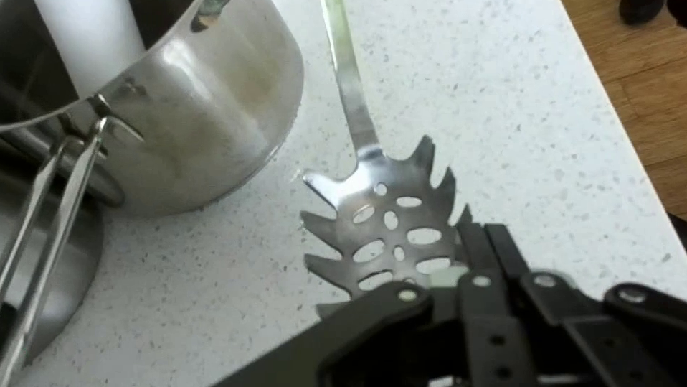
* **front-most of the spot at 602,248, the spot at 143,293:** The spot at 602,248.
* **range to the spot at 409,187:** 0.185m.
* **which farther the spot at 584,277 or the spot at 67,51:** The spot at 67,51.
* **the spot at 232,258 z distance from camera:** 0.294m.
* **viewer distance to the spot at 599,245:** 0.216m.
